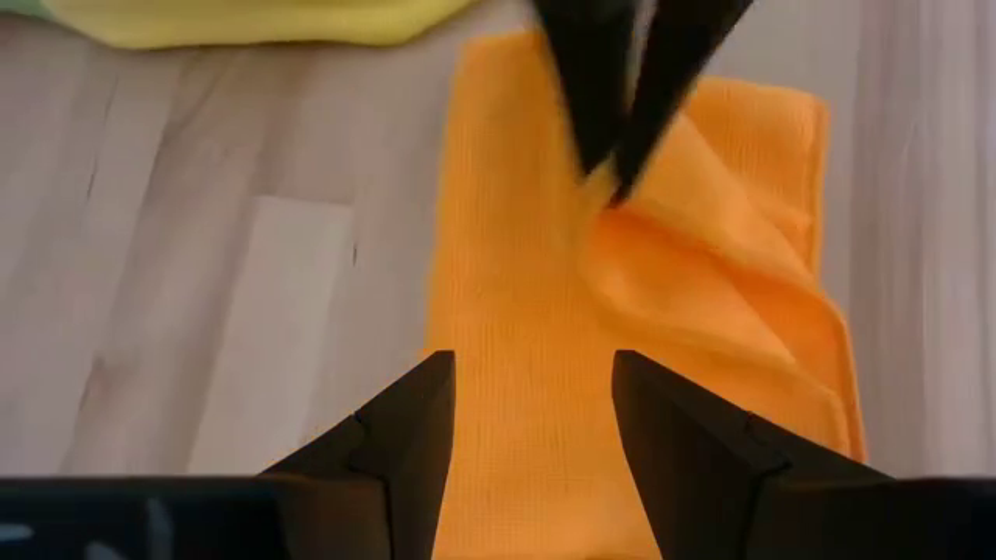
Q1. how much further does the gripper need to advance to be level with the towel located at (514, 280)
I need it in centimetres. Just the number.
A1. 7.7

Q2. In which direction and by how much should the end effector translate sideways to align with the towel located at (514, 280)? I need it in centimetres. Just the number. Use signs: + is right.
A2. -0.4

